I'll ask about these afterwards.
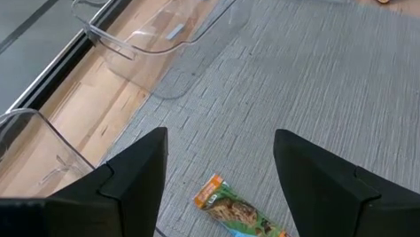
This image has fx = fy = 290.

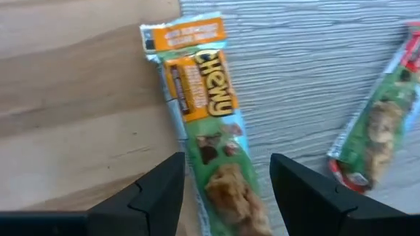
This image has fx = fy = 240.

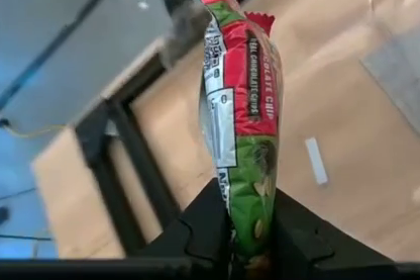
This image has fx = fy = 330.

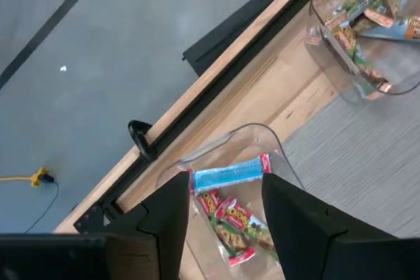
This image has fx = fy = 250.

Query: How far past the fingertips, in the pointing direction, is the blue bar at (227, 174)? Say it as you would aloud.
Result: two hundred fifty-three millimetres
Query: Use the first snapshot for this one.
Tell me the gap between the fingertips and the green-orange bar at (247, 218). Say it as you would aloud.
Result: two hundred seventeen millimetres
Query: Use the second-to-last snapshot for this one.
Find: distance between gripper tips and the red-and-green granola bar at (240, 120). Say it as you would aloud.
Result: forty millimetres
